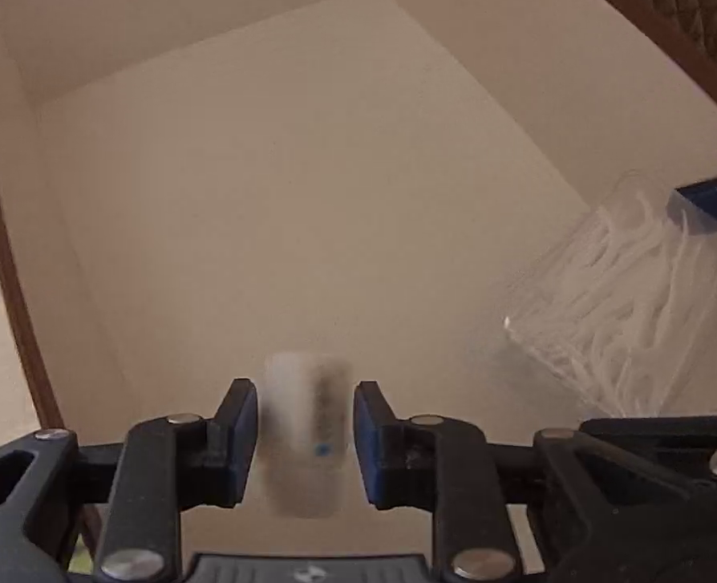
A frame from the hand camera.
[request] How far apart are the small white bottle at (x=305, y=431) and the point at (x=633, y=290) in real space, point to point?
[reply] about 3.9 inches
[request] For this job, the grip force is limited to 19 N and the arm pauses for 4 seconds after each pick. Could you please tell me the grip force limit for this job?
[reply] 19 N
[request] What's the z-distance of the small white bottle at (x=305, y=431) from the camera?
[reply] about 5.4 inches
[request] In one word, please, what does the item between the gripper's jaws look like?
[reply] Bottle
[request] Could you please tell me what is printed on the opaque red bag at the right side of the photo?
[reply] The bag at the right is clear plastic, not opaque red.
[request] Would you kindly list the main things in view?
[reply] Gripper, whitish bottle-like object, clear plastic bag, pale box or bin
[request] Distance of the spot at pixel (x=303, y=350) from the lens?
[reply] about 9.8 inches
